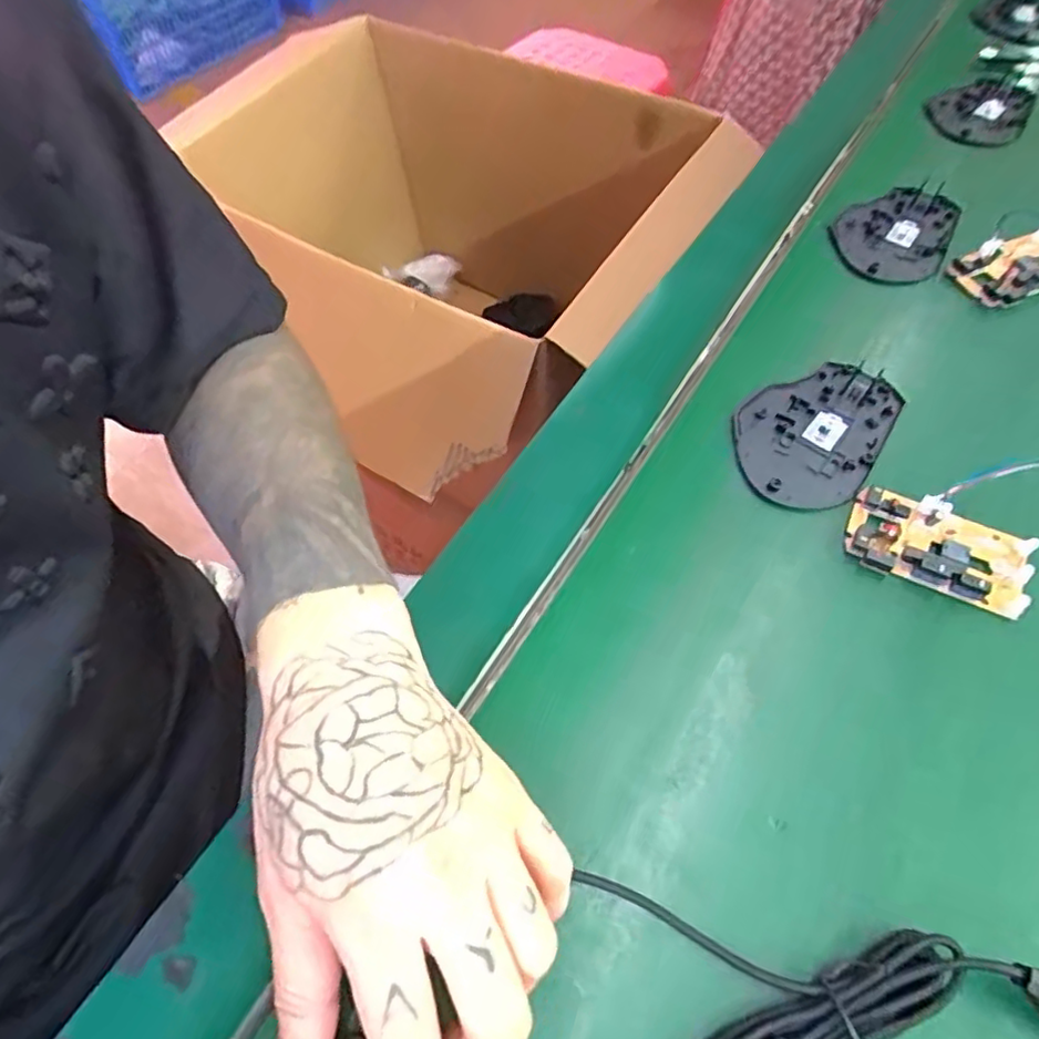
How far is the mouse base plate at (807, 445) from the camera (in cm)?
36.3
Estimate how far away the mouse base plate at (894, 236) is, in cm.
45.5
